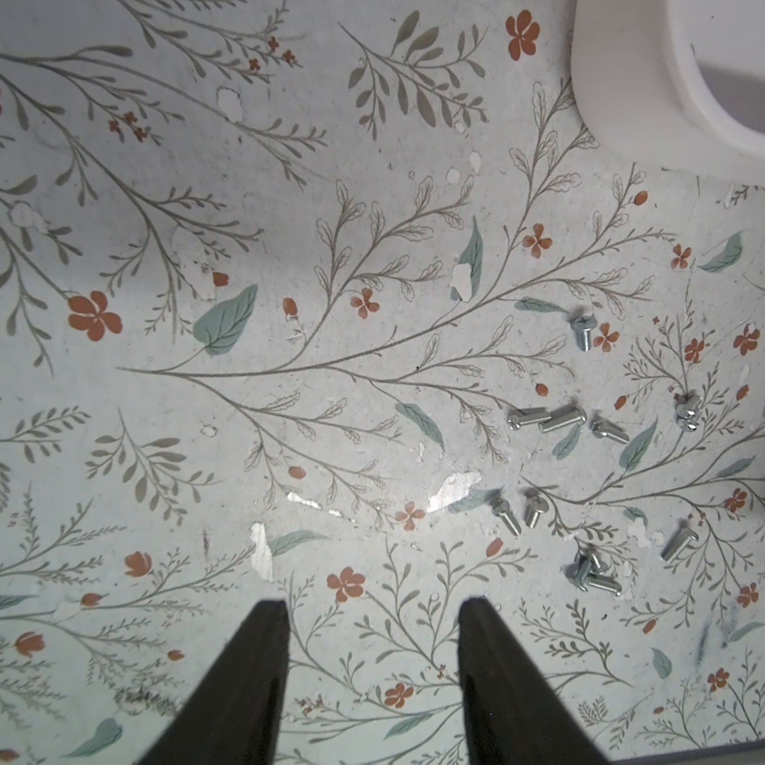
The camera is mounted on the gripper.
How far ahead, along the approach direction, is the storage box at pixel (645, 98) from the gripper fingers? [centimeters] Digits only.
11.2

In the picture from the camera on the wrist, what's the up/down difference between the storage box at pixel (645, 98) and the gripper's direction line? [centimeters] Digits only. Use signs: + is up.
+10.3

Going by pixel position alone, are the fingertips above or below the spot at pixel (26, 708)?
above

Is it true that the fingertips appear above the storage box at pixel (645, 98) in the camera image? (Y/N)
N

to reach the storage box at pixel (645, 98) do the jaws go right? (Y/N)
Y

